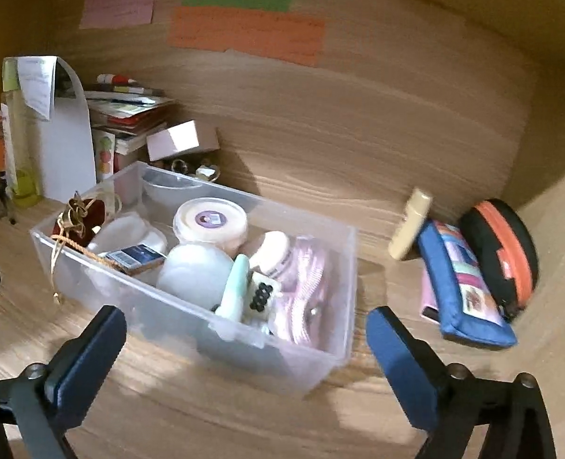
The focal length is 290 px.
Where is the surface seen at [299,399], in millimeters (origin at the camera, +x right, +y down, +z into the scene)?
(17, 132, 200)

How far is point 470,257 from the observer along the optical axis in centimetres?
30.4

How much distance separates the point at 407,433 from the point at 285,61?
0.414 m

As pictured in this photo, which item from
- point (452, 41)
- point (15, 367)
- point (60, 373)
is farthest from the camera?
point (452, 41)

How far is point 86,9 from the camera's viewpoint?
0.922 feet

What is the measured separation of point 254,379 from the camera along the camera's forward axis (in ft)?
0.656

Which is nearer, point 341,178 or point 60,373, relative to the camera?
point 60,373

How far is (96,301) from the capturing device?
20.1 centimetres

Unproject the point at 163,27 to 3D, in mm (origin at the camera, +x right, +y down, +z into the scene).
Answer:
(-154, -281, 305)

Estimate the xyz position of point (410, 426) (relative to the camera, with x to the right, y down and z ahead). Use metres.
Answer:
(0.115, 0.165, 0.188)

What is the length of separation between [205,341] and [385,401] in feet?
0.536

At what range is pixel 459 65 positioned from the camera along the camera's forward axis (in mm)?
278

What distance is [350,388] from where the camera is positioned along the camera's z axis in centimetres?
21.6

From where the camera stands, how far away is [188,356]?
0.675ft

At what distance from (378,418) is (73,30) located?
649 millimetres

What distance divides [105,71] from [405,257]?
534mm

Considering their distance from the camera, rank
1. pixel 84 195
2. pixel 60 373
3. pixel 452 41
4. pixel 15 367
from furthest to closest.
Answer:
pixel 452 41
pixel 84 195
pixel 15 367
pixel 60 373

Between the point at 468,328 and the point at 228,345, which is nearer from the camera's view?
the point at 228,345

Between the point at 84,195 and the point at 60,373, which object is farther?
the point at 84,195

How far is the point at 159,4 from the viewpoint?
0.936ft

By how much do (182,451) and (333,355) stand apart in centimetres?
12.1

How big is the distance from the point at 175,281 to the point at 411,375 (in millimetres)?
182

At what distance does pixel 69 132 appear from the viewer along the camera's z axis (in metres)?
0.269
